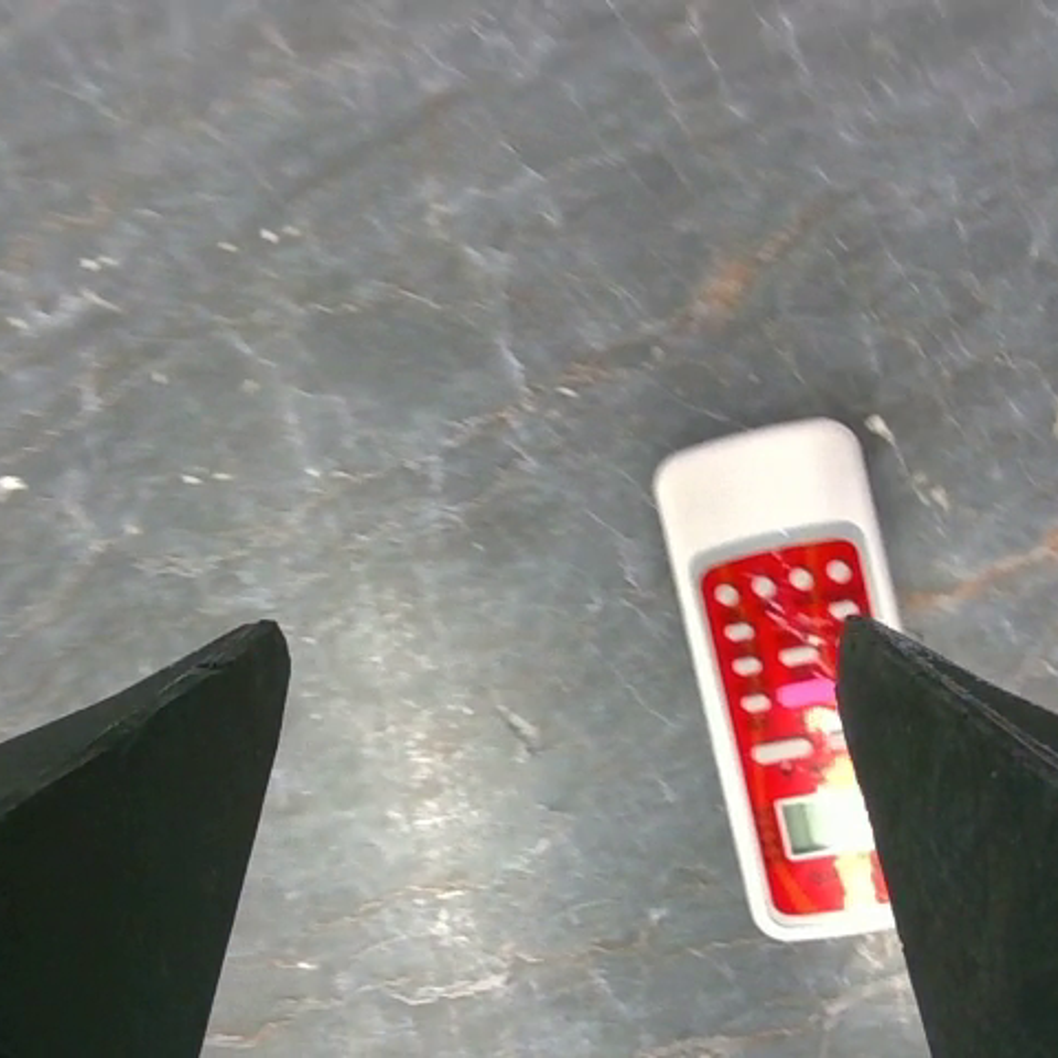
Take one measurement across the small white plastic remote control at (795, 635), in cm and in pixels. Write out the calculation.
Physical span ≈ 13.2 cm
Edges: (749, 433), (862, 930)
Span in the image = √((862 - 749)² + (930 - 433)²) = 510 px
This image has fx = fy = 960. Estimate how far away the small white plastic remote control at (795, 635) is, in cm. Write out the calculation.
Distance from the camera = focal length × physical span / span in the image = 960 × 13.2 / 510 = 24.8 cm
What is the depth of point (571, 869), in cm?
27.6
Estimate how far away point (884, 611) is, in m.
0.242
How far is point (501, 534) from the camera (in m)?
0.276
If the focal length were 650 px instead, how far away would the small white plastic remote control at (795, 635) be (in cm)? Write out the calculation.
Distance from the camera = focal length × physical span / span in the image = 650 × 13.2 / 510 = 16.8 cm
